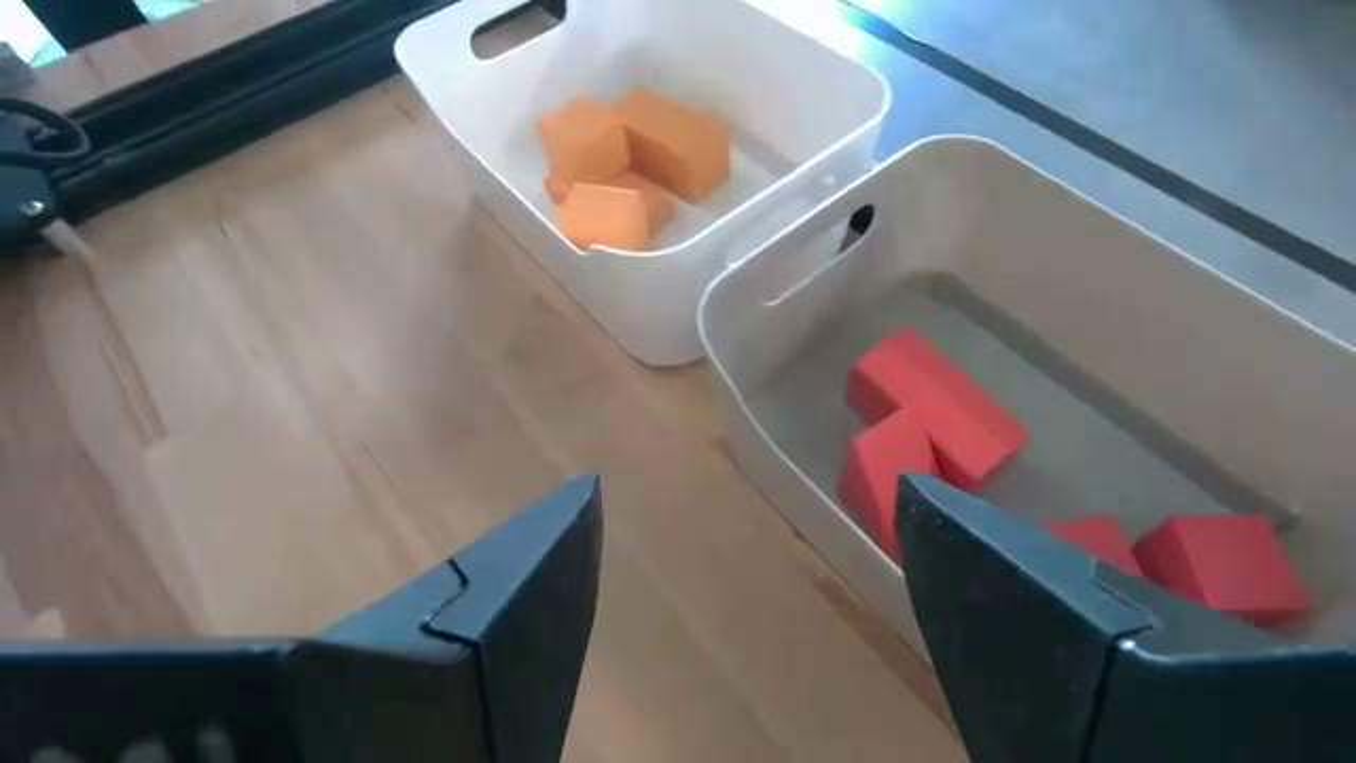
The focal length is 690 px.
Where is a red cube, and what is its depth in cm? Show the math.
Position in the image: (905, 374)
Edges: (865, 356), (998, 468)
Apparent span = √((998 − 865)² + (468 − 356)²) = 174 px
True span ≈ 6.1 cm
Depth = focal length × true span / apparent span = 690 × 6.1 / 174 = 24.2 cm
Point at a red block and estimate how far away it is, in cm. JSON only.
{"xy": [1212, 554], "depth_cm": 21.5}
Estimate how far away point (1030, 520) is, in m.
0.26
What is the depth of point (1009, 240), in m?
0.27
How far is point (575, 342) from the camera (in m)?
0.32
